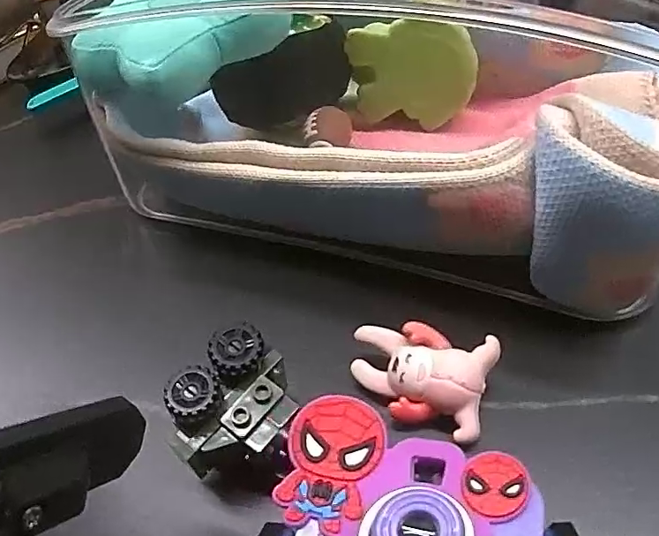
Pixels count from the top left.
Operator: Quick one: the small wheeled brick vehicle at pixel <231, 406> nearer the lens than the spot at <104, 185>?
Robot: yep
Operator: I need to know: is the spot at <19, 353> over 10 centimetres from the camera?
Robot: yep
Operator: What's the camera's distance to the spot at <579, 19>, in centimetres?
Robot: 9.8 centimetres
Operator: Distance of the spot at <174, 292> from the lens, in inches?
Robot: 7.5 inches
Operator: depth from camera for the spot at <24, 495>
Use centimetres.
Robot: 7.3 centimetres
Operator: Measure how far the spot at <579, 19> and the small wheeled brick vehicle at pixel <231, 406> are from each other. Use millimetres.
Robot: 118 millimetres
